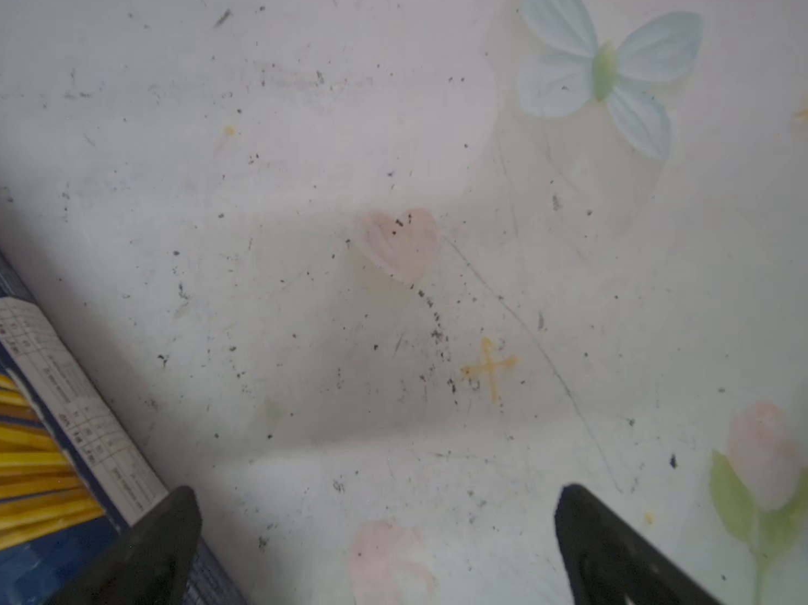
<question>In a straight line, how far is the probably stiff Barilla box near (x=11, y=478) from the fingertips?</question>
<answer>It's 10.0 cm.</answer>
